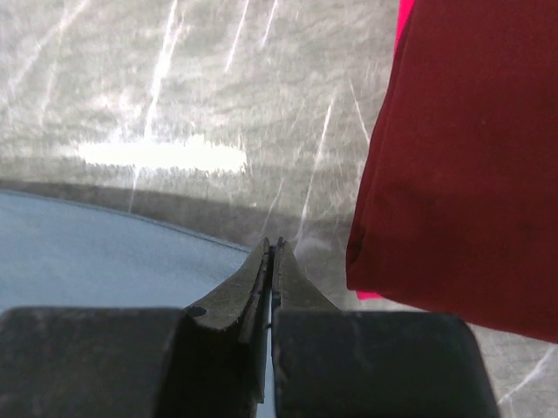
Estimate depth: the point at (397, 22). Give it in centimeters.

Depth: 19.8 centimeters.

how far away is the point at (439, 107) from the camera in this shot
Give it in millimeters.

Depth: 142 millimeters.

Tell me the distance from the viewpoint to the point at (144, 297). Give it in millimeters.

Estimated at 216 millimeters.

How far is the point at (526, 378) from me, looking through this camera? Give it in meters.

It's roughly 0.219 meters from the lens.

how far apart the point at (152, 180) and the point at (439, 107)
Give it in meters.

roughly 0.180 meters

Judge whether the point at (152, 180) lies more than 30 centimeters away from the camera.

no

